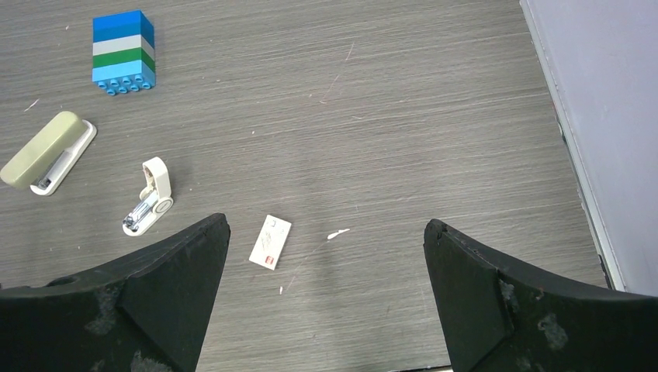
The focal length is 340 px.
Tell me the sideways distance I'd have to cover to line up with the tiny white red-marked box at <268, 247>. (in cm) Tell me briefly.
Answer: Just about 6.7 centimetres to the left.
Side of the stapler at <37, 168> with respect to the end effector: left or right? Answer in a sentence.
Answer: That's left.
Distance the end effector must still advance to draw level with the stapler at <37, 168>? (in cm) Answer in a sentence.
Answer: I'd say 17.5 centimetres.
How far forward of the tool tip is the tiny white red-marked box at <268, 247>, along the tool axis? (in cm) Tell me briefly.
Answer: 10.1 centimetres more.
